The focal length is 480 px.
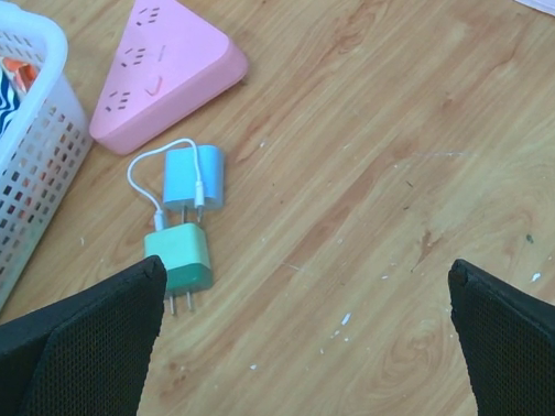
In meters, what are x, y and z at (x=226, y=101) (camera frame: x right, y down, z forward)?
(-0.042, -0.089, 0.400)

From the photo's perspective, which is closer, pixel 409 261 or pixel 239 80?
pixel 409 261

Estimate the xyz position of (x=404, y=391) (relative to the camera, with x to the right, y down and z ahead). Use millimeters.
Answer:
(80, 114, 292)

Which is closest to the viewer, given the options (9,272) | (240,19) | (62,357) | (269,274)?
(62,357)

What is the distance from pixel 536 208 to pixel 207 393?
25.4cm

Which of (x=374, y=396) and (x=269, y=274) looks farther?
(x=269, y=274)

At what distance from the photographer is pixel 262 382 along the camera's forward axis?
1.037 feet

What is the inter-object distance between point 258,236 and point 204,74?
5.04 inches

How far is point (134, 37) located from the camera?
0.406 m

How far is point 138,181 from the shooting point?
39.5 centimetres

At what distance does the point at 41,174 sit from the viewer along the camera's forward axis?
0.357m

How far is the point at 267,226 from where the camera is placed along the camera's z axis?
354 millimetres

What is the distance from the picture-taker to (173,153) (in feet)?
1.191

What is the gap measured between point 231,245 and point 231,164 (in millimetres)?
67

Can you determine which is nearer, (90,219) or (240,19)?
(90,219)

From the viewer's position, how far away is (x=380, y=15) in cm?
39.2

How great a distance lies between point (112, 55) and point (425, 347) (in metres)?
0.369

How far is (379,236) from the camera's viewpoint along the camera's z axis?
330 mm

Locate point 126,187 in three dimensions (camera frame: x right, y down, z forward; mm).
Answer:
(-123, -17, 396)

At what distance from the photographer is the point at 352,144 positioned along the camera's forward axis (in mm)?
359

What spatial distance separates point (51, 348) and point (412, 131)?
31.0 cm

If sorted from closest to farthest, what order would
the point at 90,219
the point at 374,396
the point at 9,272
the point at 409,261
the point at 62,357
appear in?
the point at 62,357 → the point at 374,396 → the point at 409,261 → the point at 9,272 → the point at 90,219

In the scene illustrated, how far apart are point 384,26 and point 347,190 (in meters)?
0.148
